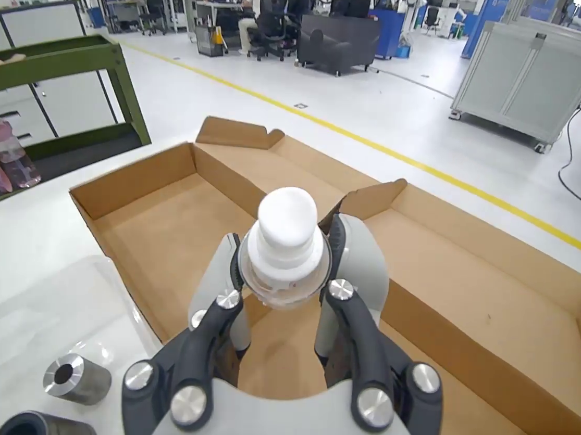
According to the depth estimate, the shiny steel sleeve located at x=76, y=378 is 8.5 inches from the camera.
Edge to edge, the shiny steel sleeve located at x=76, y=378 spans 1.6 inches.
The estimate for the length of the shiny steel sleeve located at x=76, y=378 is 2.4 inches.
